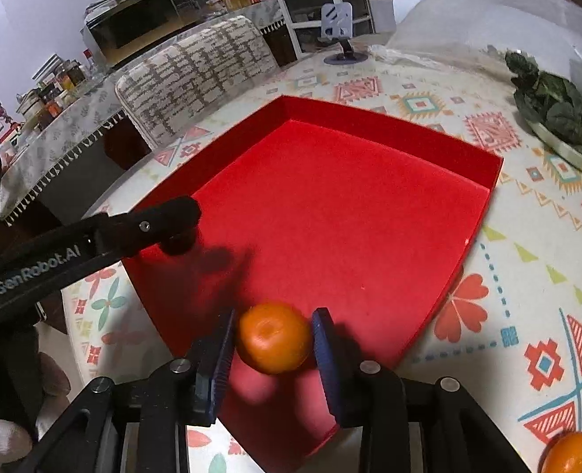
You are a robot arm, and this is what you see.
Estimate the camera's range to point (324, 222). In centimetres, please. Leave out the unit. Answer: 19
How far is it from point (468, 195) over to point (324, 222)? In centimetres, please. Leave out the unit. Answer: 12
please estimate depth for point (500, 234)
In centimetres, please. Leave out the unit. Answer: 15
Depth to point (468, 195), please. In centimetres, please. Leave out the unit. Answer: 17
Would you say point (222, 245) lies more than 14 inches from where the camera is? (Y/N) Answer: N.
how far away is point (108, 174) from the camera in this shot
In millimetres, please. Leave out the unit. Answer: 1338
